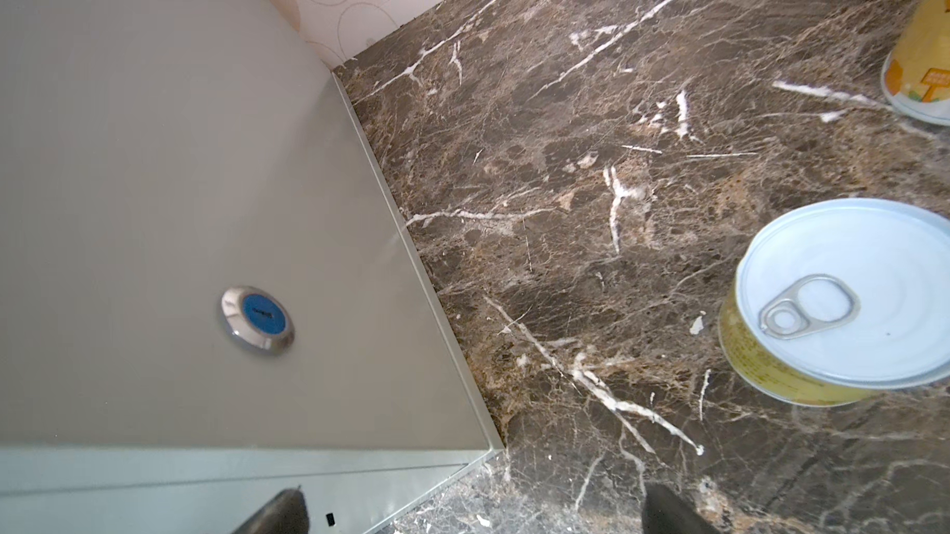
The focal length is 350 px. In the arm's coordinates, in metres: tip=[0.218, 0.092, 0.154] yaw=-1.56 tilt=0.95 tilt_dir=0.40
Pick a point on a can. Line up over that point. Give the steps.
Can: at (847, 310)
Going straight down, the gripper lands at: (583, 479)
Gap right in the picture ≈ 0.123 m
Gap up in the picture ≈ 0.062 m
Picture right, in the arm's axes = (cos(yaw), sin(yaw)) = (cos(-1.56), sin(-1.56)) = (0.011, -1.000)
Picture up, in the arm's axes = (-sin(yaw), cos(yaw)) = (1.000, 0.011)
Move = gap right · picture right + gap up · picture up = 0.123 · (0.011, -1.000) + 0.062 · (1.000, 0.011) = (0.063, -0.122) m
Goal = tip + move = (0.218, 0.092) + (0.063, -0.122) = (0.281, -0.030) m
Distance to move = √(0.063² + (-0.122)²) = 0.137 m
Lined up before moving (within 0.02 m)? 0.137 ≥ 0.02, so no
